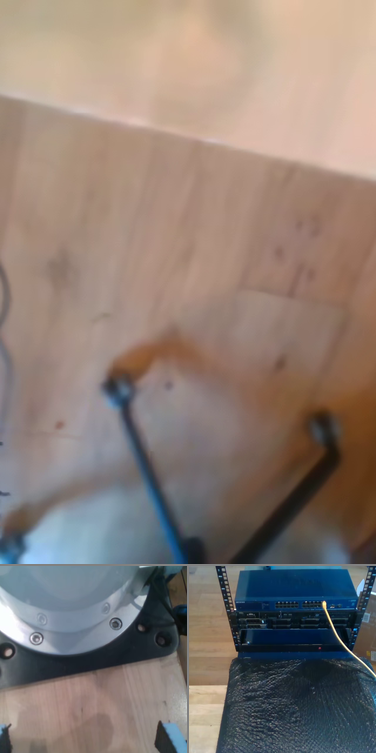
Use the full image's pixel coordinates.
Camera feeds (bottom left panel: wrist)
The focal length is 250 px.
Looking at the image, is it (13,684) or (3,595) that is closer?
(3,595)

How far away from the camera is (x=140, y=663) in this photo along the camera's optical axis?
0.620 feet

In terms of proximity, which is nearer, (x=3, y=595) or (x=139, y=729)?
(x=3, y=595)

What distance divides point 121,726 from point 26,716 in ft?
0.218

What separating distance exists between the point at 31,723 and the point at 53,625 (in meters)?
0.070

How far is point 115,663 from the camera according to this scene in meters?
0.183

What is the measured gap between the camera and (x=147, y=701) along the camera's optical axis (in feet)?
0.608

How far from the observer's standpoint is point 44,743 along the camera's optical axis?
0.575 feet

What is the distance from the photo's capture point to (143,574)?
0.153 metres

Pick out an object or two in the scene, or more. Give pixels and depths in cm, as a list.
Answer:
- black plate [59, 664]: 18.0 cm

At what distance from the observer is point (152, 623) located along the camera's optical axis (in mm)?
190

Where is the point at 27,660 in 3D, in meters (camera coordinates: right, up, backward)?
(-0.046, -0.001, -0.178)

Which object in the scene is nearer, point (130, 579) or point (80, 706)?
point (130, 579)

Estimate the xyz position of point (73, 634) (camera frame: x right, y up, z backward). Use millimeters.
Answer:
(-13, 17, -172)

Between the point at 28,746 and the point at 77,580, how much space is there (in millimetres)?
118

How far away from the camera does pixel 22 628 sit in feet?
0.557

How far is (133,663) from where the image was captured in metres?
0.189

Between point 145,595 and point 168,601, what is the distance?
0.069ft
